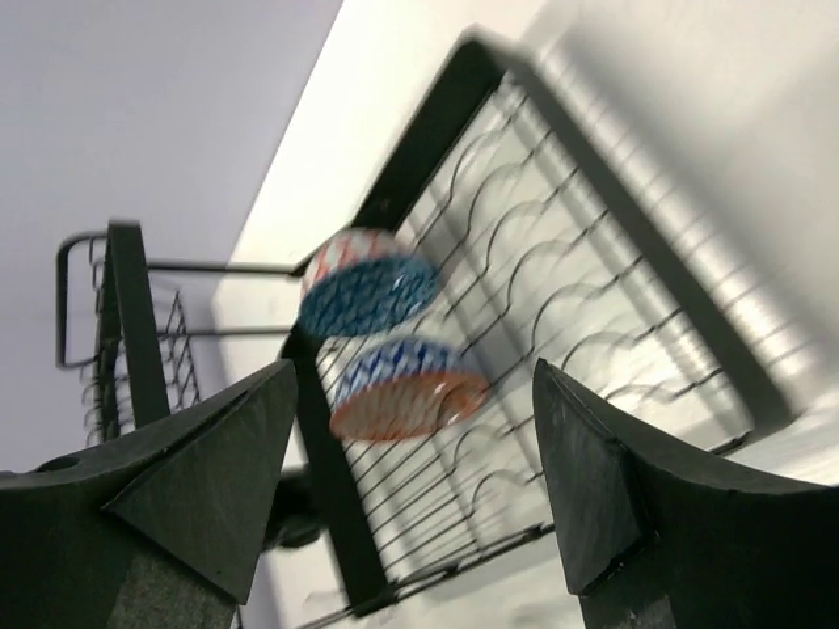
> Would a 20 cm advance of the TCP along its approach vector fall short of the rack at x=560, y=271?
no
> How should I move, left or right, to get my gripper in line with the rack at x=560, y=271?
right
